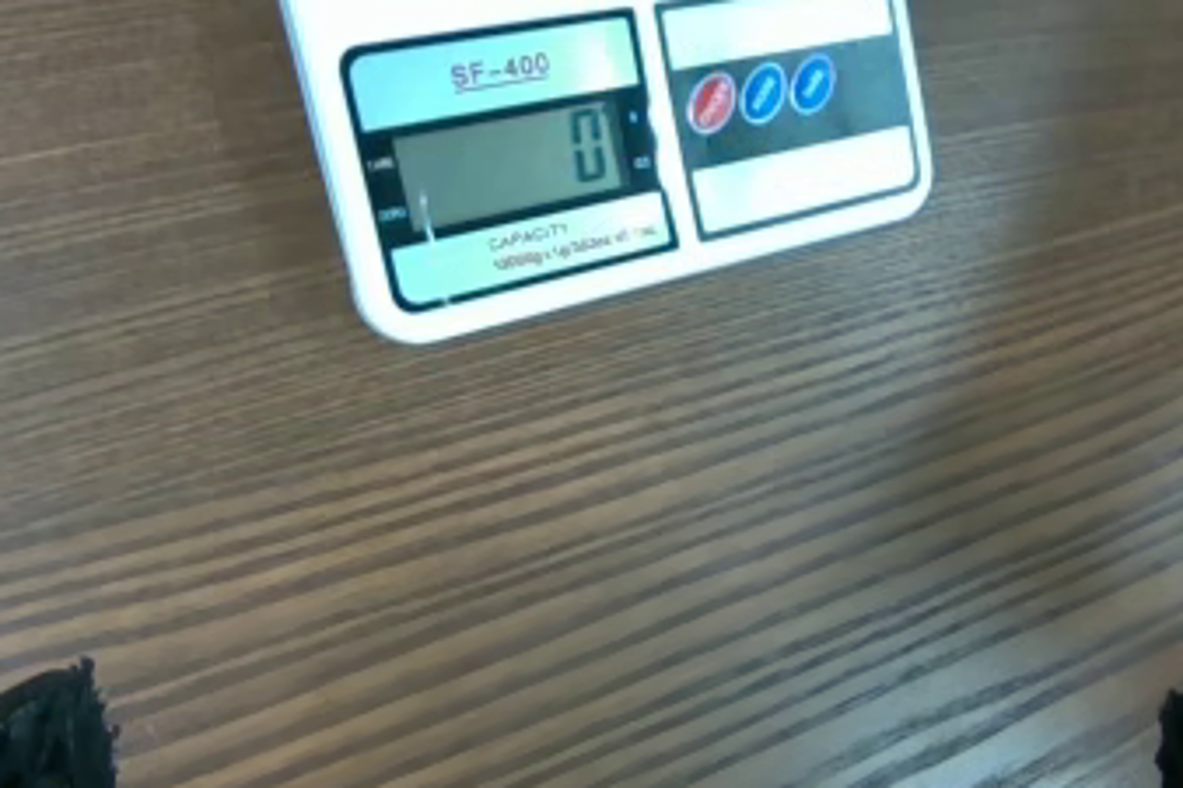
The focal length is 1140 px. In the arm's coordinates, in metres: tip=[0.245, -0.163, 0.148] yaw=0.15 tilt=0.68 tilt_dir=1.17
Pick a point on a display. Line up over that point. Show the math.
Display: pixel (495, 166)
Going straight down, the gripper lands at: (358, 569)
Gap right in the picture ≈ 0.022 m
Gap up in the picture ≈ 0.086 m
Picture right, in the arm's axes = (cos(yaw), sin(yaw)) = (cos(0.15), sin(0.15)) = (0.989, 0.149)
Picture up, in the arm's axes = (-sin(yaw), cos(yaw)) = (-0.149, 0.989)
Move = gap right * picture right + gap up * picture up = 0.022 * (0.989, 0.149) + 0.086 * (-0.149, 0.989) = (0.009, 0.088) m
New position = tip + move = (0.245, -0.163) + (0.009, 0.088) = (0.254, -0.075) m
Length of the move = sqrt(0.009^2 + 0.088^2) = 0.088 m
Lined up before moving (within 0.02 m)? 0.088 >= 0.02, so no
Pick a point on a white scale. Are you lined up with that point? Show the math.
White scale: pixel (603, 33)
Going straight down, the gripper lands at: (358, 569)
Gap right in the picture ≈ 0.045 m
Gap up in the picture ≈ 0.119 m
Picture right, in the arm's axes = (cos(yaw), sin(yaw)) = (cos(0.15), sin(0.15)) = (0.989, 0.149)
Picture up, in the arm's axes = (-sin(yaw), cos(yaw)) = (-0.149, 0.989)
Move = gap right * picture right + gap up * picture up = 0.045 * (0.989, 0.149) + 0.119 * (-0.149, 0.989) = (0.027, 0.124) m
New position = tip + move = (0.245, -0.163) + (0.027, 0.124) = (0.272, -0.039) m
Length of the move = sqrt(0.027^2 + 0.124^2) = 0.127 m
Lined up (within 0.02 m)? 0.127 >= 0.02, so no
